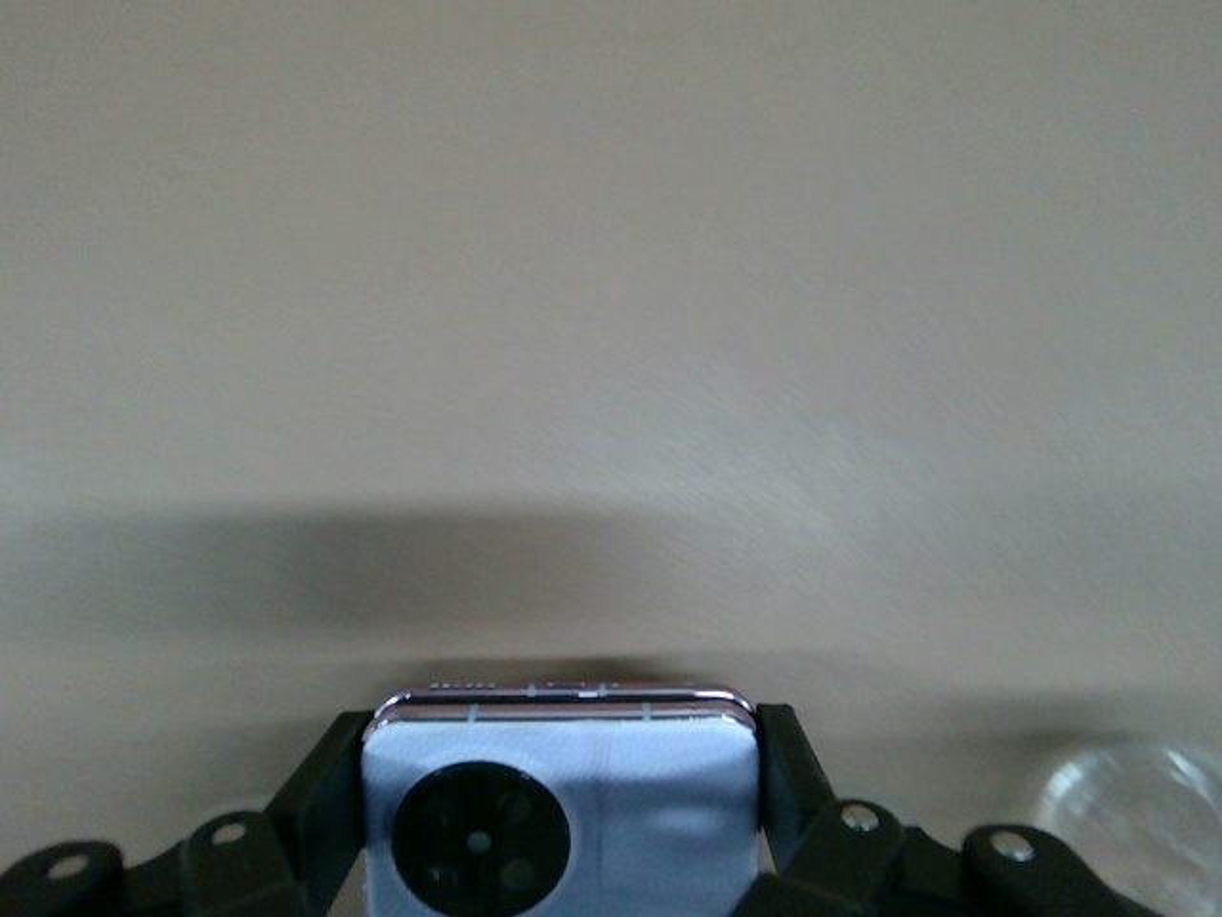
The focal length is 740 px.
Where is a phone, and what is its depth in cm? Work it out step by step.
Pixel: (558, 809)
Edges: (365, 799), (758, 799)
Size in the image = 758 - 365 = 393 px
Physical size ~ 7.4 cm
Depth = focal length * physical size / size in the image = 740 * 7.4 / 393 = 13.9 cm
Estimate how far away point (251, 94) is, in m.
0.20
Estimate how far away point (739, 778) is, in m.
0.14
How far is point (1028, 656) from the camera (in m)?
0.20
